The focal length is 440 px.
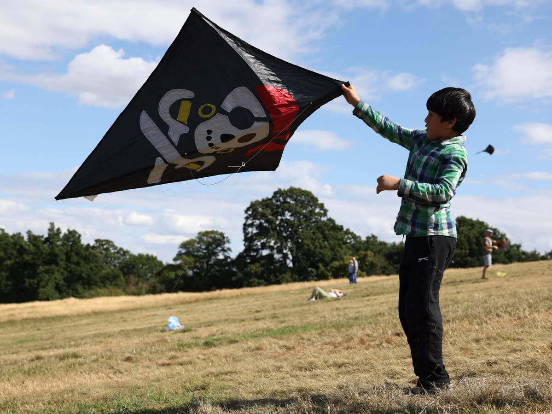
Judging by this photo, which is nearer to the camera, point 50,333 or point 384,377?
point 384,377

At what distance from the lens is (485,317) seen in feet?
22.2

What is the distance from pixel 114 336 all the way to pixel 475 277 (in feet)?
49.7

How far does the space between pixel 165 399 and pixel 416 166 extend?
131 inches

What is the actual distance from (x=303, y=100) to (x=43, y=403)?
4.51 meters

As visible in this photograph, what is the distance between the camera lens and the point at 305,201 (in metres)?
51.2

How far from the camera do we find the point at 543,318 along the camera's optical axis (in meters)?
5.98

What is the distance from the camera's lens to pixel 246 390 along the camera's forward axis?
4.36m

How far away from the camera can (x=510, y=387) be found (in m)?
3.18

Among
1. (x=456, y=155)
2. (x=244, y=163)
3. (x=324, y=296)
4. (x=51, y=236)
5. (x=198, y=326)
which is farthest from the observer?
(x=51, y=236)

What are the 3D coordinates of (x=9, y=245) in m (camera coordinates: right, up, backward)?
(-44.18, -6.41, -72.65)

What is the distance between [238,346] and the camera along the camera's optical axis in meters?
7.50

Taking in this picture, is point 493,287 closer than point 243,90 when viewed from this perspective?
No

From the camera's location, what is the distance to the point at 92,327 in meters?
20.6

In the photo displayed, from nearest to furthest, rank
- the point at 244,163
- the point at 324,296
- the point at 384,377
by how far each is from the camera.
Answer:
the point at 384,377, the point at 244,163, the point at 324,296

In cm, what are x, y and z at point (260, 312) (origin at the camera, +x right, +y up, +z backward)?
(-56, -382, -1577)

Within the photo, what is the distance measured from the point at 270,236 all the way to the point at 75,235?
43019mm

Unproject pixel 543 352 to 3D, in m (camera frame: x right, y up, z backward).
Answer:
(2.68, -1.45, -4.37)

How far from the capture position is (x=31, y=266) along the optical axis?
7071 cm

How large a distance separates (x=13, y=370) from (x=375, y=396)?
291 inches

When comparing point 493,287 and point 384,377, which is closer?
point 384,377

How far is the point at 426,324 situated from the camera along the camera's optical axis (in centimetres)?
336

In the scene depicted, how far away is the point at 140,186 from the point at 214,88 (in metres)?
1.37
